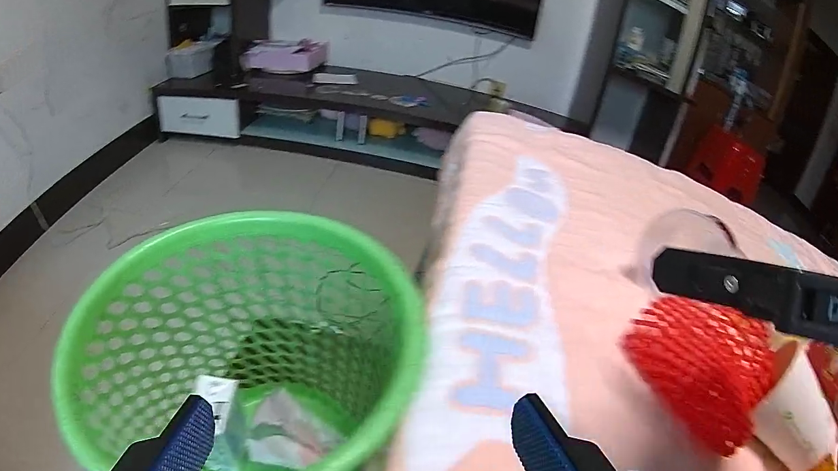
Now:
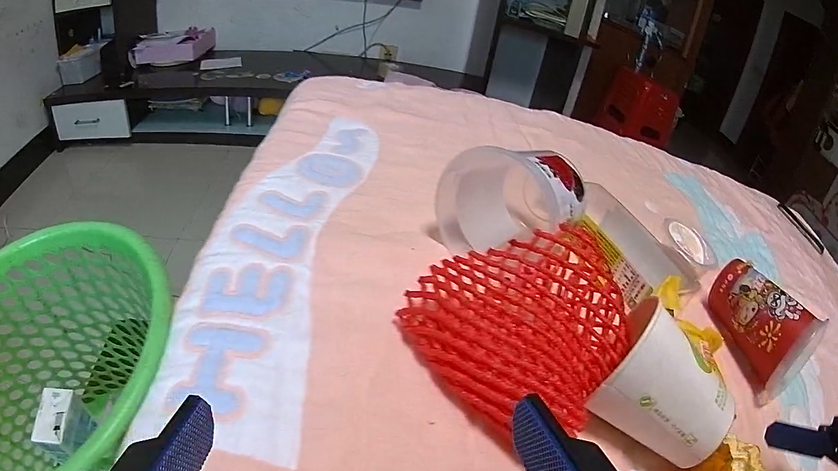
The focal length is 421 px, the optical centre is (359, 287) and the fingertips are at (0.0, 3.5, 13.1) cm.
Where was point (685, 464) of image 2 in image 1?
[799, 470]
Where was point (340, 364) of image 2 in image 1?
[590, 375]
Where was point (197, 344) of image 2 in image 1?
[469, 347]
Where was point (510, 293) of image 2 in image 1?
[707, 330]
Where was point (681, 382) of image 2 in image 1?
[810, 403]
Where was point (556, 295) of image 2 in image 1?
[733, 335]
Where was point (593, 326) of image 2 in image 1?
[753, 361]
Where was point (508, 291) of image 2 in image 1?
[705, 328]
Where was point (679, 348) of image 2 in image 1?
[810, 378]
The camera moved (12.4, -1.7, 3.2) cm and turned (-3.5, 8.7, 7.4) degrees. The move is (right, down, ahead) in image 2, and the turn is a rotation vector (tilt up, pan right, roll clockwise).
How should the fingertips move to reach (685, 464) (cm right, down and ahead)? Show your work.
In image 1: (799, 470)
Lens distortion: too large to triangulate
Estimated depth ≈ 16.3 cm
Right of the camera ≈ 17.9 cm
Down from the camera ≈ 9.7 cm
From the fingertips = (right, down, depth) - fingertips = (17.9, 9.7, 16.3) - (0.0, 3.5, 13.1) = (17.9, 6.2, 3.2) cm
Between the fingers? no
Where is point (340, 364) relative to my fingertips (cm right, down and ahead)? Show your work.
In image 1: (590, 375)
Lens distortion: too large to triangulate
Estimated depth ≈ 22.4 cm
Right of the camera = (x - centre x) × depth / focal length = (340 - 359) × 22.4 / 421 = -1.0 cm
Down from the camera = (y - centre y) × depth / focal length = (364 - 287) × 22.4 / 421 = 4.1 cm
From the fingertips = (right, down, depth) - fingertips = (-1.0, 4.1, 22.4) - (0.0, 3.5, 13.1) = (-1.0, 0.6, 9.3) cm
Between the fingers? no
